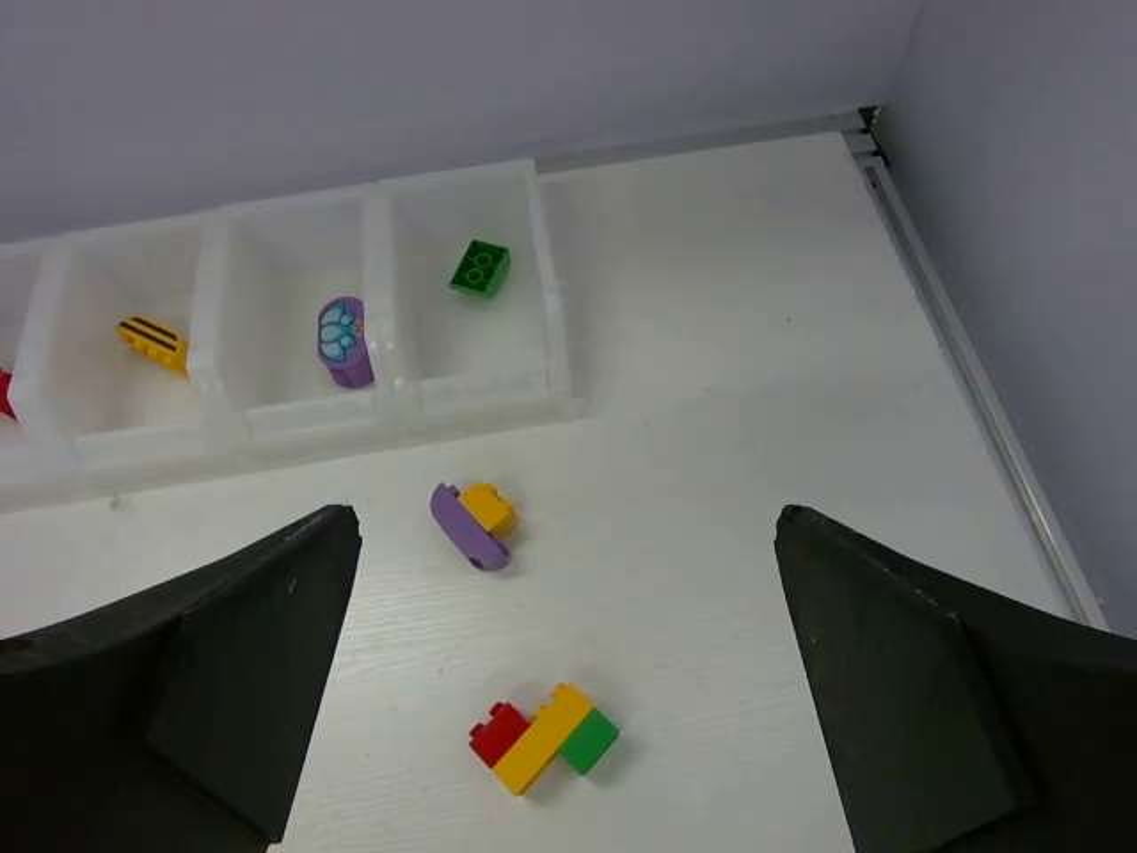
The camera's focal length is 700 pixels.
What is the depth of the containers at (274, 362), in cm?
52.2
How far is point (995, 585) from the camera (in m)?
0.436
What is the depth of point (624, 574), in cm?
45.5
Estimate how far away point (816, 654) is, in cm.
12.4
